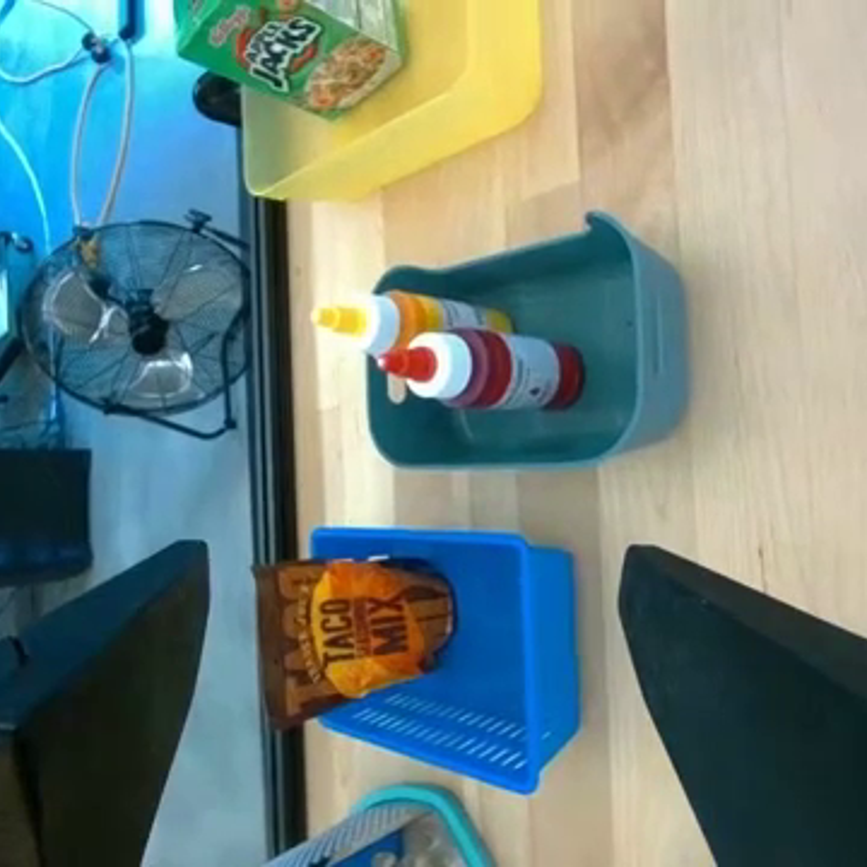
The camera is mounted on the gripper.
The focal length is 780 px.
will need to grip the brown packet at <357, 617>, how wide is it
6.9 centimetres.
